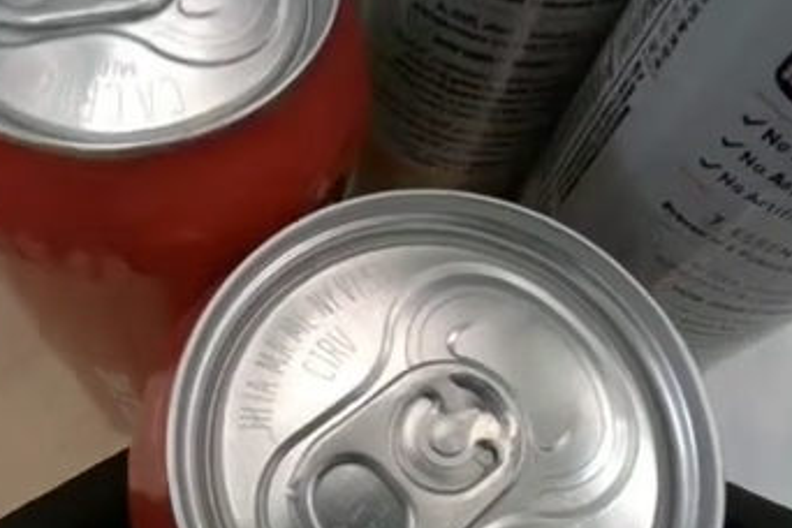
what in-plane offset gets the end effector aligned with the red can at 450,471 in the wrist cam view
0.4 centimeters to the right / 1.9 centimeters up.
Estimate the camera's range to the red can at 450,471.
Roughly 7.4 centimeters.
